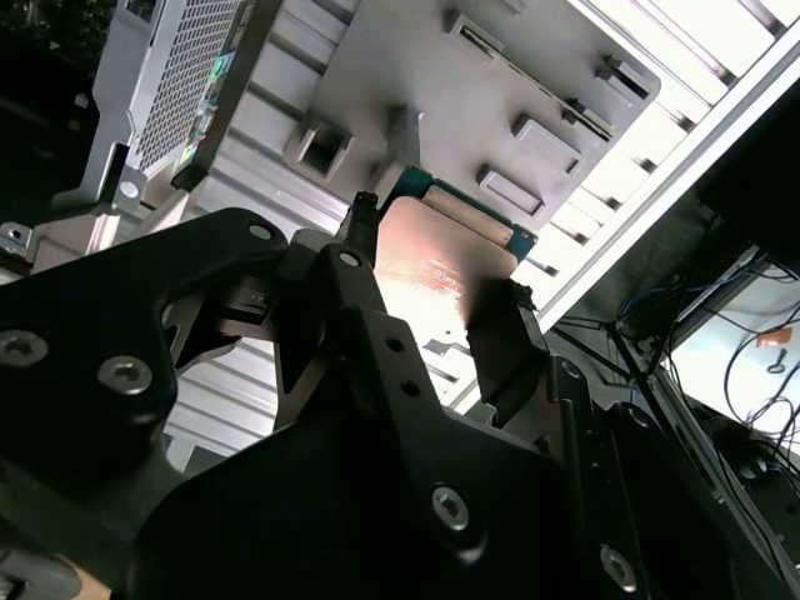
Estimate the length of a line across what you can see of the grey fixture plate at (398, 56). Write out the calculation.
Real span ≈ 23.3 cm
Edges: (324, 77), (626, 128)
Apparent span = √((626 − 324)² + (128 − 77)²) = 306 px
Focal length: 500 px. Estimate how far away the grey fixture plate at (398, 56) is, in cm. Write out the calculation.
Distance = focal length × real span / apparent span = 500 × 23.3 / 306 = 38.1 cm
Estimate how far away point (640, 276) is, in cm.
141.8
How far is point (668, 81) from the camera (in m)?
0.367
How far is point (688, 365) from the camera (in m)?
1.436
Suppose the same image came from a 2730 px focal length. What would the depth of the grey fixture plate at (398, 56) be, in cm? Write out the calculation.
Distance = focal length × real span / apparent span = 2730 × 23.3 / 306 = 207.9 cm
